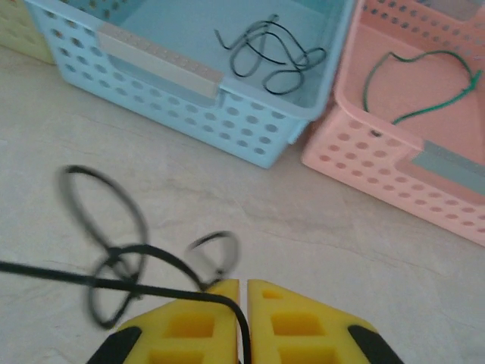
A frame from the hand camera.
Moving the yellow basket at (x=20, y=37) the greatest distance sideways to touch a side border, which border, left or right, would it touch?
Right
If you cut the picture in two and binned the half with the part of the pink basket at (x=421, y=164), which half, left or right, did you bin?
Right
